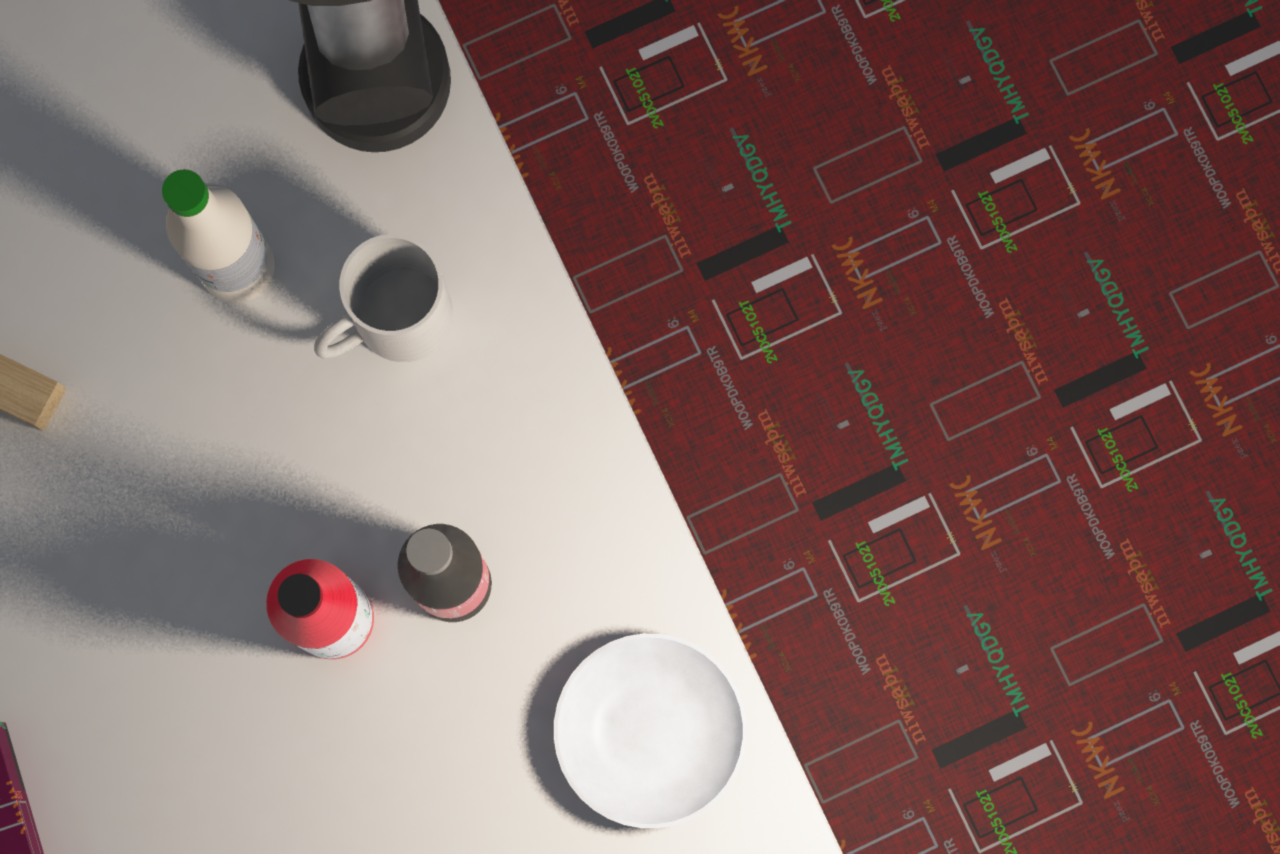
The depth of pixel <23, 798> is 1.82 m.
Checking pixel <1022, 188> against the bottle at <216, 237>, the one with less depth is the bottle at <216, 237>.
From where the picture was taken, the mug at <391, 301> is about 1.89 m away.
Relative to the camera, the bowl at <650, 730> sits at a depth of 1.84 m.
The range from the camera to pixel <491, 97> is 2.56 m.
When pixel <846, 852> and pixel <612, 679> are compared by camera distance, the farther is pixel <846, 852>.
